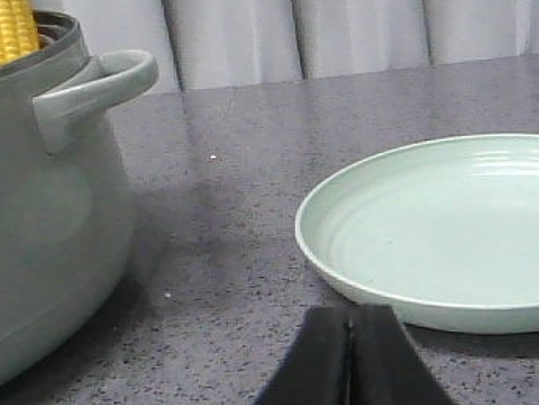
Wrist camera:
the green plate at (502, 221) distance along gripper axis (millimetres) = 282
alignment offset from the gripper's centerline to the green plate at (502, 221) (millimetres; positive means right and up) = [86, -106]
